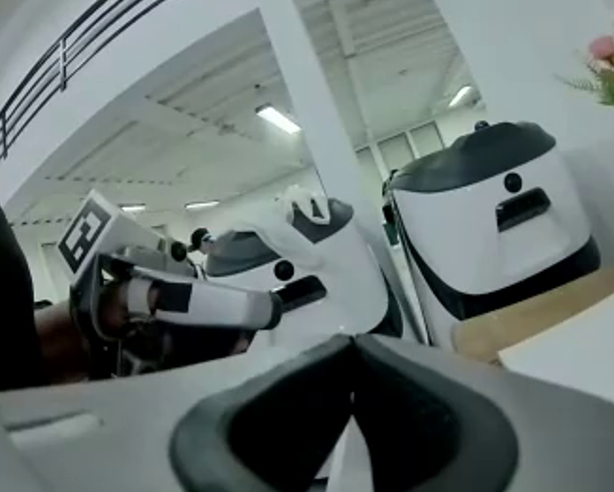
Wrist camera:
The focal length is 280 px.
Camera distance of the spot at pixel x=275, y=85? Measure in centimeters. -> 289.4 centimeters
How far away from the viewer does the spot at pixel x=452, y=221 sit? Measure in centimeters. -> 67.8 centimeters
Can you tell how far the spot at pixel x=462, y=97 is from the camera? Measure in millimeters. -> 4089 millimeters
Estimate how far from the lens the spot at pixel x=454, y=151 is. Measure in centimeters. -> 66.6 centimeters
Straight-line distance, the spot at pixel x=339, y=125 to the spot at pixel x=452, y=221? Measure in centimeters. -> 98.5 centimeters
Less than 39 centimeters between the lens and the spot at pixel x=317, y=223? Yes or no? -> no
